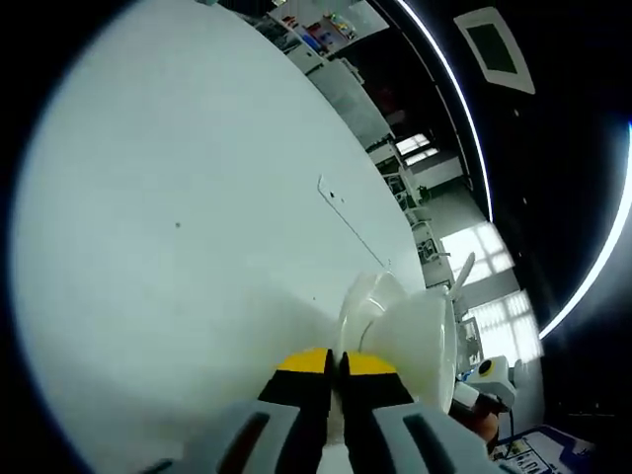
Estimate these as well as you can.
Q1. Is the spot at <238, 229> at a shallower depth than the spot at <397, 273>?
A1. Yep.

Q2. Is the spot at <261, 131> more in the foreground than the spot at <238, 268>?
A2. Nope.

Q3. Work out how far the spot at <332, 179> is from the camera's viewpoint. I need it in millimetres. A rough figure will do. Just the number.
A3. 363

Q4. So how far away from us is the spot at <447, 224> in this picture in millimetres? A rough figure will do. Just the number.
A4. 5196

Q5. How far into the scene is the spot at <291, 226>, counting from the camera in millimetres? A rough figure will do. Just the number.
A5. 217

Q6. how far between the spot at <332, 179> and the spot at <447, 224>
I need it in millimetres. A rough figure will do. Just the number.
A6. 5881

